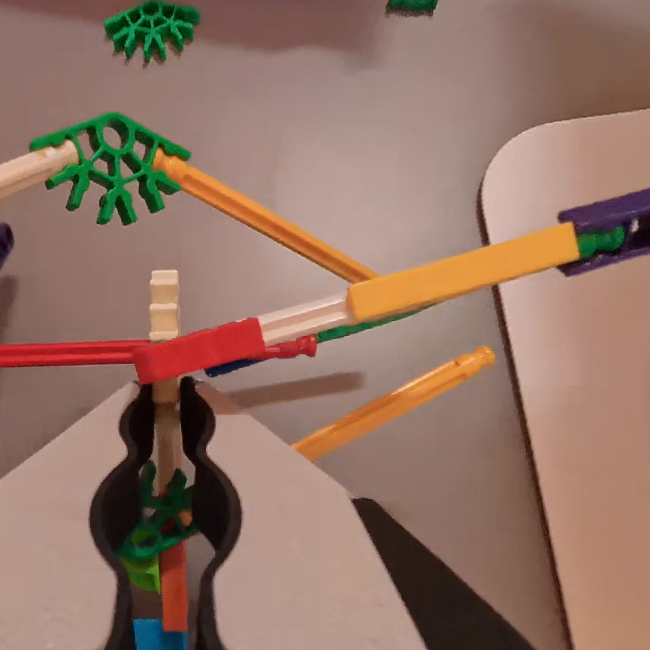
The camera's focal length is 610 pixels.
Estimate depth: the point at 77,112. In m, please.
0.243 meters
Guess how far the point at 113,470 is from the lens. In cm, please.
9.1 centimeters
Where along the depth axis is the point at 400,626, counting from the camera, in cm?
7.4 centimeters
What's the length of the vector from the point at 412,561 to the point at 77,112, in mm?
226 millimeters
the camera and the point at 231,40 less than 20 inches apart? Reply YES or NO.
YES
